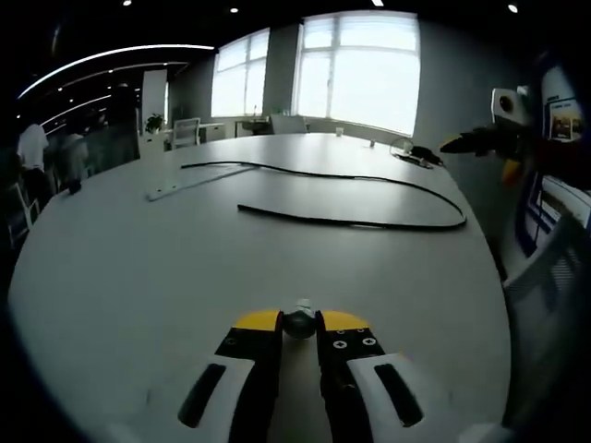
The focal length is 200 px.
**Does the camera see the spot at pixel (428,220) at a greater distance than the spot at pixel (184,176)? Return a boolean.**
False

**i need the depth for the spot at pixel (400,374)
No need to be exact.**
Approx. 46 mm.

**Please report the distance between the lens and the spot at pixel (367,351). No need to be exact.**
Approx. 65 mm.

